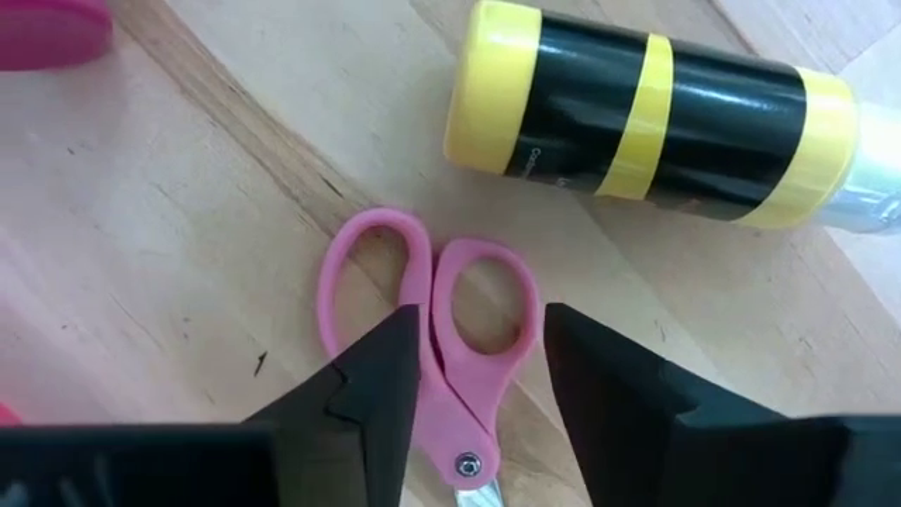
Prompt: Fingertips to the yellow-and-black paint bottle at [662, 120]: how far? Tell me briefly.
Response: Approximately 5.7 cm.

